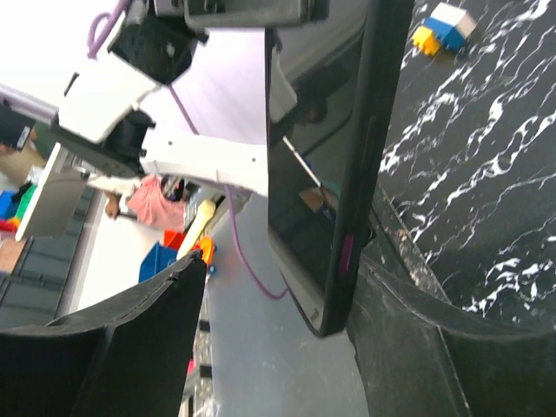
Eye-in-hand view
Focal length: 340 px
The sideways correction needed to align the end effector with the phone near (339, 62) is 2 cm to the right.
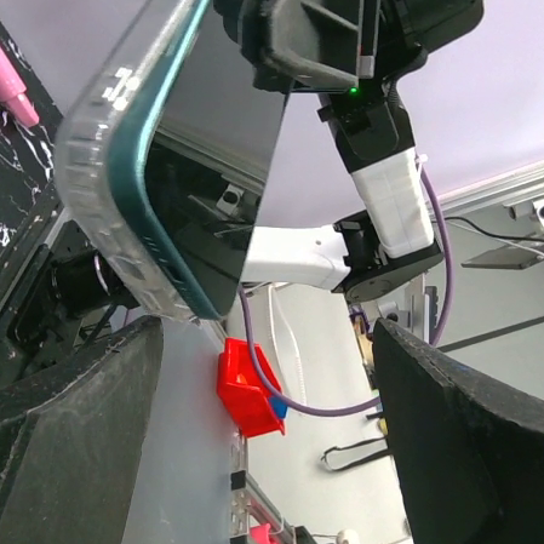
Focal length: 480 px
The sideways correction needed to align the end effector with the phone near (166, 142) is 2 cm to the left.
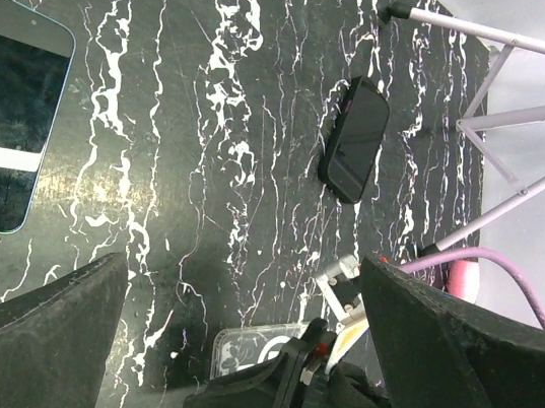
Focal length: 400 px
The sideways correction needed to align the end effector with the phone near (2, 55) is 16 cm to the left.
